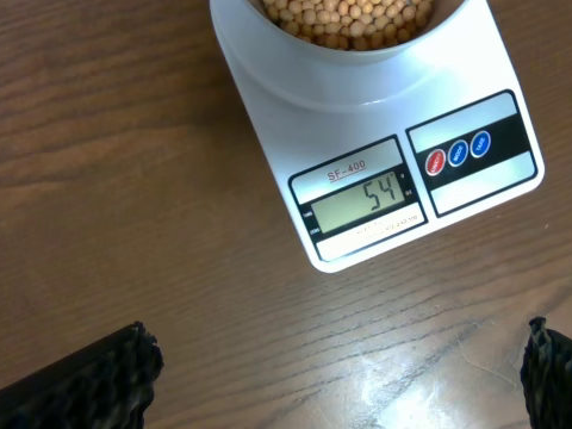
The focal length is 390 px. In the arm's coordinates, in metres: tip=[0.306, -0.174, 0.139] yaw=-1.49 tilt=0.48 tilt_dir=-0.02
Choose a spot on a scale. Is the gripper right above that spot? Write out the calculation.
Scale: at (396, 136)
Going straight down, the gripper lands at: (327, 274)
Error right in the picture ≈ 0.038 m
Error up in the picture ≈ 0.082 m
Picture right, in the arm's axes = (cos(yaw), sin(yaw)) = (cos(-1.49), sin(-1.49)) = (0.081, -0.997)
Picture up, in the arm's axes = (-sin(yaw), cos(yaw)) = (0.997, 0.081)
Move = error right × picture right + error up × picture up = 0.038 × (0.081, -0.997) + 0.082 × (0.997, 0.081) = (0.085, -0.031) m
New position = tip + move = (0.306, -0.174) + (0.085, -0.031) = (0.391, -0.205) m
Distance to move = √(0.085² + (-0.031)²) = 0.090 m
Lined up (within 0.02 m)? 0.090 ≥ 0.02, so no
